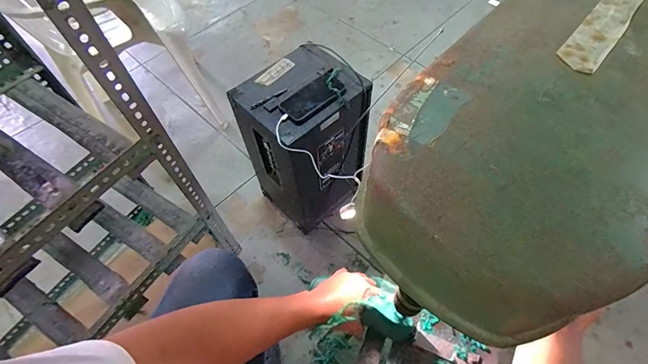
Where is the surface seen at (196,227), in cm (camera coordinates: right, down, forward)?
(-30.5, 11.0, 83.3)

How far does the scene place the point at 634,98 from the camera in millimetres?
189

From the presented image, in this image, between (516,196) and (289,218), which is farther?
(289,218)

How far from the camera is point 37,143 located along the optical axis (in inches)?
65.79

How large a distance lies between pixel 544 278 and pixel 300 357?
39.73 inches

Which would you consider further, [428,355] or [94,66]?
[428,355]

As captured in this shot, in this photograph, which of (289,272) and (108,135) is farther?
(289,272)

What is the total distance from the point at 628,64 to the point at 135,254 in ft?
4.154

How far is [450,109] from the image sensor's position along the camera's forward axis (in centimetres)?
19.1

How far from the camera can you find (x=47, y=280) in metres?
1.059

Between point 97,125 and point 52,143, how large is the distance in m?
1.408

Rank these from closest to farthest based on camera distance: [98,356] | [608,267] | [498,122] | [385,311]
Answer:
[608,267]
[498,122]
[98,356]
[385,311]

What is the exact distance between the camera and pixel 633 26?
21.8cm

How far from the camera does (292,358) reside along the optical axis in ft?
3.350

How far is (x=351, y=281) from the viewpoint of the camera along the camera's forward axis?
624 mm

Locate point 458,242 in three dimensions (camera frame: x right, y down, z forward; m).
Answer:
(0.062, 0.028, 0.158)

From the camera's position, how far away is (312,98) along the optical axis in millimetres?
862

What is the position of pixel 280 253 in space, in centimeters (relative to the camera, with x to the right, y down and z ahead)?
(-15.0, 24.9, 120.0)

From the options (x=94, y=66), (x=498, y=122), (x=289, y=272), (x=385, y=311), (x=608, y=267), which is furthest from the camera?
(x=289, y=272)

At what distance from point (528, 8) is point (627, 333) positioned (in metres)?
1.218

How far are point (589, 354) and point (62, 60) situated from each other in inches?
74.86

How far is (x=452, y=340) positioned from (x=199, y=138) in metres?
1.319

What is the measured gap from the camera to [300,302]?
559 mm
